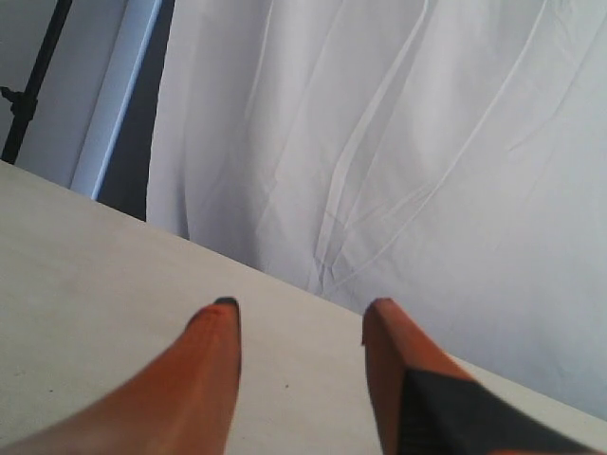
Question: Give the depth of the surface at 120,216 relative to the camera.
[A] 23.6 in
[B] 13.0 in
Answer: [A]

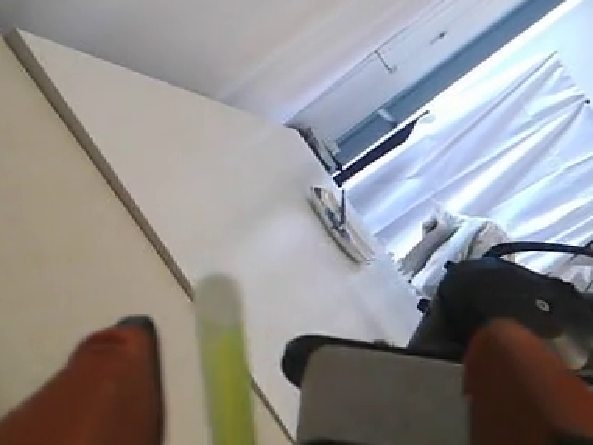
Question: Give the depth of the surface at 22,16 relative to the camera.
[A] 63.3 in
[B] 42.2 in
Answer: [B]

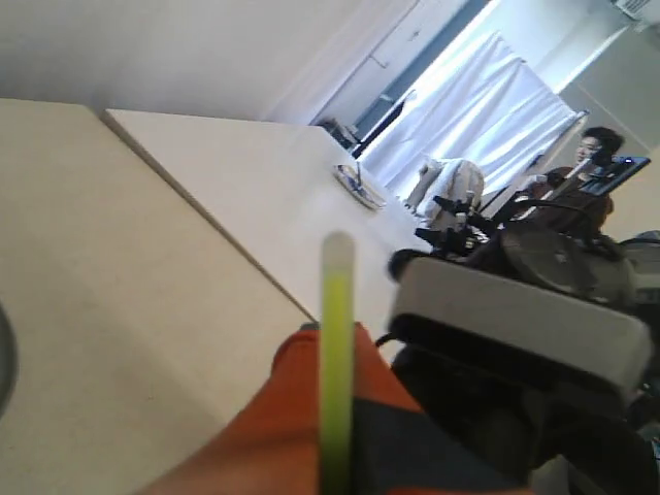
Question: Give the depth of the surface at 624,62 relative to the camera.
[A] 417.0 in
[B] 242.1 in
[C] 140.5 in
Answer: [C]

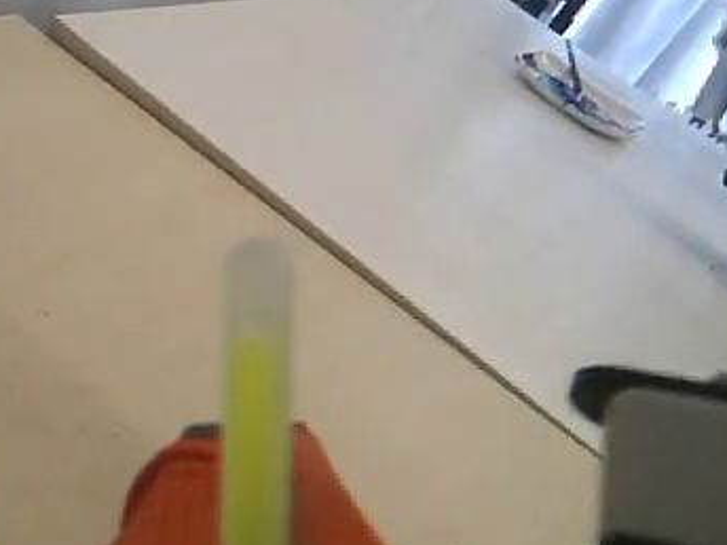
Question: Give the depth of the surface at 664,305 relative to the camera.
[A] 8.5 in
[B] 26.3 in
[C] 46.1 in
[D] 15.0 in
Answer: [C]

